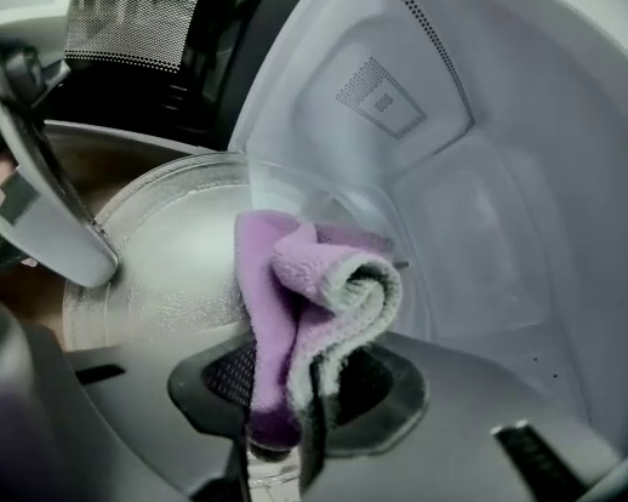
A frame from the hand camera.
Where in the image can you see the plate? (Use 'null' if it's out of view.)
171,275
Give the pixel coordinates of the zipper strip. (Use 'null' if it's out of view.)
null
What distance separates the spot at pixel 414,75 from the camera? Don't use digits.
five inches
